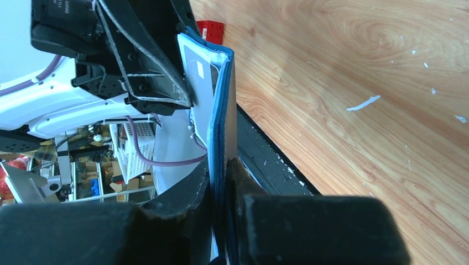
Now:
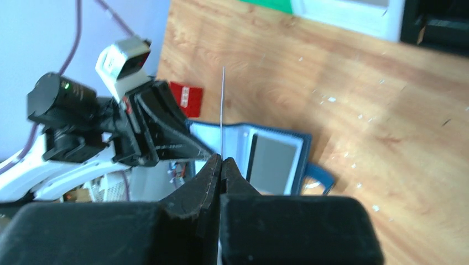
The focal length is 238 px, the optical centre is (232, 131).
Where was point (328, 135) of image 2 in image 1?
[386, 32]
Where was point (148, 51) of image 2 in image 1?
out of view
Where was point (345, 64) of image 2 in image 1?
out of view
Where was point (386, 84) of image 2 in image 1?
out of view
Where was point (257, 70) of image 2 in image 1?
out of view
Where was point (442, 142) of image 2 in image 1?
out of view
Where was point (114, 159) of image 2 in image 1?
[127, 100]
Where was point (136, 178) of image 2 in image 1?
[159, 142]
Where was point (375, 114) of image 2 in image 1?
out of view
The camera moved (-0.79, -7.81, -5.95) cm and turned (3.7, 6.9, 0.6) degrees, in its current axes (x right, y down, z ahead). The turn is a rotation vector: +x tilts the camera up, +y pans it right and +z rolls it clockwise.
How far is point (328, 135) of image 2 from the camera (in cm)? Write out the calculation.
Match in image 1: (386, 32)
Lens distortion: small
Without the rotation = (386, 32) rotated by (-3.7, -6.9, -0.6) degrees = (344, 54)
Disparity in y = 54 - 135 = -81 px
Pixels from centre = 54 - 131 = -77 px
Depth = (focal length * move down - pixels from centre * move ahead) / disparity = (238 * (-7.81) - (-77) * (-5.95)) / (-81) = (-1858.78 - 458.15) / (-81) = -2316.93 / (-81) = 28.6 cm
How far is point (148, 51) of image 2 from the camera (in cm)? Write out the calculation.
Match in image 1: out of view, so can't triangulate
Estimated depth ~ 27.7 cm
